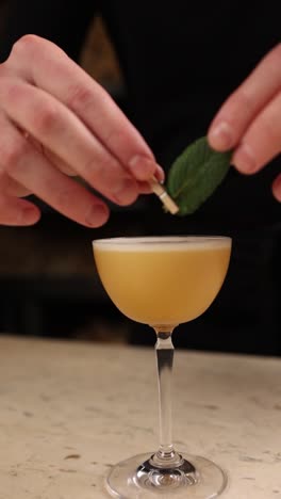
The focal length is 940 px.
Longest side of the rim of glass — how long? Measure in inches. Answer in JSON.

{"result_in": 3.5}

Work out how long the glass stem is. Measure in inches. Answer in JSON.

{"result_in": 3.6}

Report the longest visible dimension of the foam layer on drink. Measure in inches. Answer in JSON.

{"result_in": 3.4}

